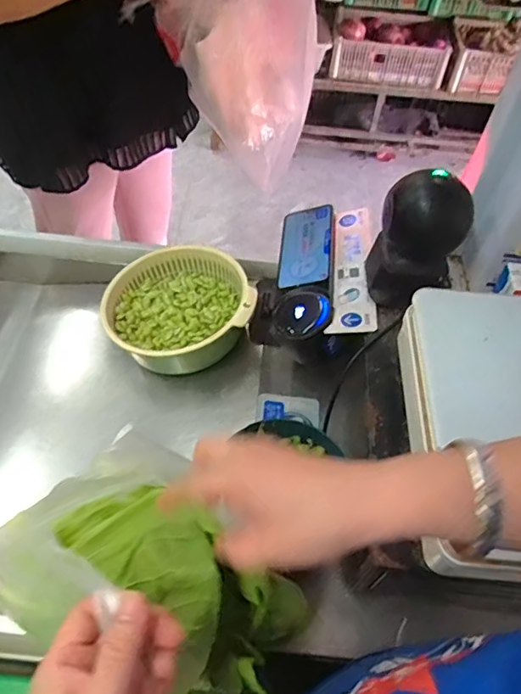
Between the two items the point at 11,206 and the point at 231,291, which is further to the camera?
the point at 11,206

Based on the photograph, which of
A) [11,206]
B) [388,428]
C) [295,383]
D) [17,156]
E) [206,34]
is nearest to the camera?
[388,428]

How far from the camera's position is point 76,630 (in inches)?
11.37

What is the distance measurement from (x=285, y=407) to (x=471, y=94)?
2.421 metres

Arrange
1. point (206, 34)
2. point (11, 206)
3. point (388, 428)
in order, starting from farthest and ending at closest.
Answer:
point (11, 206) > point (206, 34) > point (388, 428)

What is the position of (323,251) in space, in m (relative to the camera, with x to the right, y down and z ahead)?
(0.086, -0.130, 0.700)

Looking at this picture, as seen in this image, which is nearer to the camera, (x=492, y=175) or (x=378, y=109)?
(x=492, y=175)

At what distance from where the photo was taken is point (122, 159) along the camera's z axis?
3.339ft

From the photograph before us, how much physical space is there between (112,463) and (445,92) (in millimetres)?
2585

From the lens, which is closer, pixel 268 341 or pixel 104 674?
pixel 104 674

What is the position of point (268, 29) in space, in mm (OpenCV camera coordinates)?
(13, -529, 854)

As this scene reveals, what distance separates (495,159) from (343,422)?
349 mm

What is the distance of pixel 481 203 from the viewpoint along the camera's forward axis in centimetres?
61.5

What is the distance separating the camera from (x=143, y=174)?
130.7cm

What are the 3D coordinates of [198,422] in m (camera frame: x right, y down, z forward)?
(-0.083, 0.103, 0.693)

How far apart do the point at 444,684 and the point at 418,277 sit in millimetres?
435

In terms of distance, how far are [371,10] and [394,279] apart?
215.3cm

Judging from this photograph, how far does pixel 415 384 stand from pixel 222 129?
67.8 cm

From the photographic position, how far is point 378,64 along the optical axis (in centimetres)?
233.4

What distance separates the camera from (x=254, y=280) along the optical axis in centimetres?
81.3

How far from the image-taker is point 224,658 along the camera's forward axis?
0.383 m

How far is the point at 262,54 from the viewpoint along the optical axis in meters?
0.877

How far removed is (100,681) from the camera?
0.256 meters
